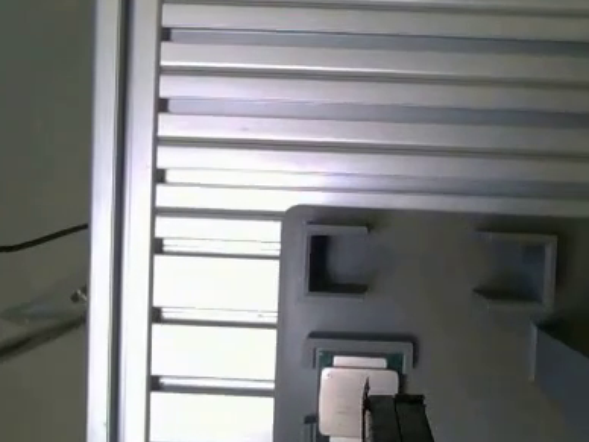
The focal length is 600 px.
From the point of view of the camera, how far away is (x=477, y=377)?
1.066ft

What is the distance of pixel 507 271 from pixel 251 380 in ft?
0.52

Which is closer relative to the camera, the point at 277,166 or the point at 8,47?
the point at 277,166

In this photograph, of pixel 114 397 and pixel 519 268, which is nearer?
pixel 519 268

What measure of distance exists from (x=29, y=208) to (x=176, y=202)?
3.298ft

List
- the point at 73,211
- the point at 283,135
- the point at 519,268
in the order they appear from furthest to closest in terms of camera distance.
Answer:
the point at 73,211 > the point at 283,135 > the point at 519,268

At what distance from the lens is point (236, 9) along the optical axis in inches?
13.54

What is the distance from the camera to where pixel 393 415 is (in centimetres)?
14.1

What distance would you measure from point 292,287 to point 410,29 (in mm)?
159

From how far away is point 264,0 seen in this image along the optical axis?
0.34 metres

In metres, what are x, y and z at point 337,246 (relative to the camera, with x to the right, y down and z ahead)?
(0.024, 0.014, 0.332)

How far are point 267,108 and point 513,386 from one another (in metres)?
0.21

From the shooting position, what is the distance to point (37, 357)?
48.97 inches

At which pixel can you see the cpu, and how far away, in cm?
(346, 389), 31.7 cm

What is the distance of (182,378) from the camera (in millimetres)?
352

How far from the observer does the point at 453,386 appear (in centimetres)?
32.6

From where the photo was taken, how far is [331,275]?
33.2 cm

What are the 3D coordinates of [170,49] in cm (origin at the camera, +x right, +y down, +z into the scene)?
(-6.9, -9.7, 34.8)
